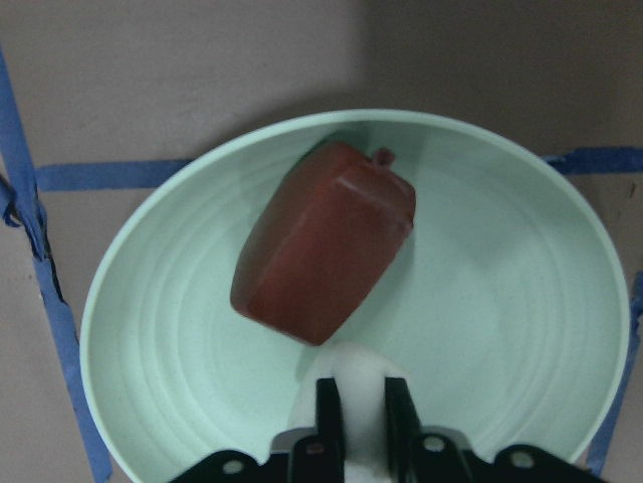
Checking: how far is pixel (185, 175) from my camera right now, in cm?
It's roughly 13.7 centimeters from the lens.
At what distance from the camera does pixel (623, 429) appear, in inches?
About 8.8 inches from the camera.
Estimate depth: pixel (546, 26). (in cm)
It's 15.3 centimeters away.
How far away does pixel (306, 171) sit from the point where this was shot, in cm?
13.6 centimeters.
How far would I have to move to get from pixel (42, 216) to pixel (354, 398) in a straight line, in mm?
~130 millimeters
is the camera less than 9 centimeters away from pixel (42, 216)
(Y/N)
N
